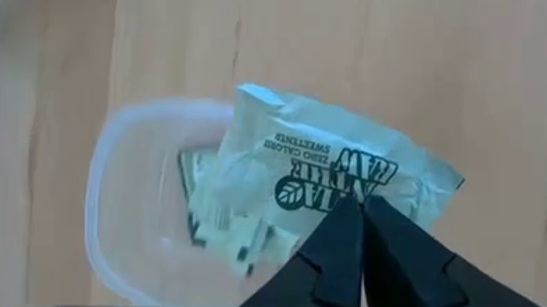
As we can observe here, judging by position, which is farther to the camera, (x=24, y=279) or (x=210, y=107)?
(x=24, y=279)

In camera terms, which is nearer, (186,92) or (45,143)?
(186,92)

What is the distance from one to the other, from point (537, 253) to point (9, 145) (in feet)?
0.994

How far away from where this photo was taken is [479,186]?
0.208 m

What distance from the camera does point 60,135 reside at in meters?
0.275

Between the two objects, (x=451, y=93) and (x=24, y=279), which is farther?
(x=24, y=279)

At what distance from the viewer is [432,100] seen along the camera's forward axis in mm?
210

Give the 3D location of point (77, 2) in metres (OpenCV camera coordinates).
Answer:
(-0.113, -0.088, 0.263)

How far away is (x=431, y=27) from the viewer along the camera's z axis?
20.7 cm

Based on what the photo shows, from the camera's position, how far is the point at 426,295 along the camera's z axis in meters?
0.060

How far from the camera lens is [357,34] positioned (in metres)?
0.218

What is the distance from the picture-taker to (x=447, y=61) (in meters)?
0.206

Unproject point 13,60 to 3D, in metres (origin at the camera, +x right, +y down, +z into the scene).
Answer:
(-0.158, -0.057, 0.281)

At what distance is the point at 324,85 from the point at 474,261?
4.44 inches

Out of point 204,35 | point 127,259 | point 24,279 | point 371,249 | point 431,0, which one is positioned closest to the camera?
point 371,249

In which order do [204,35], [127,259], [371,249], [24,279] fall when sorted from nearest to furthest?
1. [371,249]
2. [204,35]
3. [127,259]
4. [24,279]

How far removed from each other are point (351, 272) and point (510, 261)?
174 millimetres

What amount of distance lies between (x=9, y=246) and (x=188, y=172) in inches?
5.30

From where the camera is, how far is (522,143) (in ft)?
0.656

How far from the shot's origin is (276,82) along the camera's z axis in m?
0.233

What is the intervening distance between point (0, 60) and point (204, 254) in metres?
0.175

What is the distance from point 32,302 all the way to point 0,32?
6.60 inches

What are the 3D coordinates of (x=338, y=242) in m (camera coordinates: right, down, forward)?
(0.011, 0.015, 0.077)
